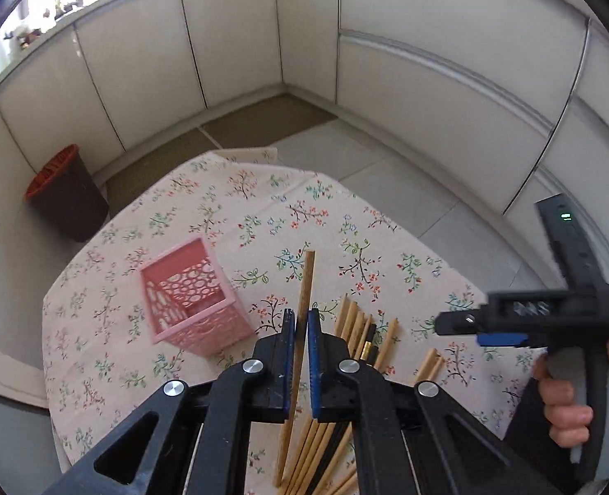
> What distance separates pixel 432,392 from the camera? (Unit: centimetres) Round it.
The camera is 6 cm from pixel 432,392.
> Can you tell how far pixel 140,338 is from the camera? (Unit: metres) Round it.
0.25 m, roughly.
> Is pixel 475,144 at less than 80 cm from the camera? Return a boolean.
true
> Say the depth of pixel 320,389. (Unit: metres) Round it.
Approximately 0.07 m.
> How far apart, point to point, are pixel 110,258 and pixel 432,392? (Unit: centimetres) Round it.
roughly 42 cm
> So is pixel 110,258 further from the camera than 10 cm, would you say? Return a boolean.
true
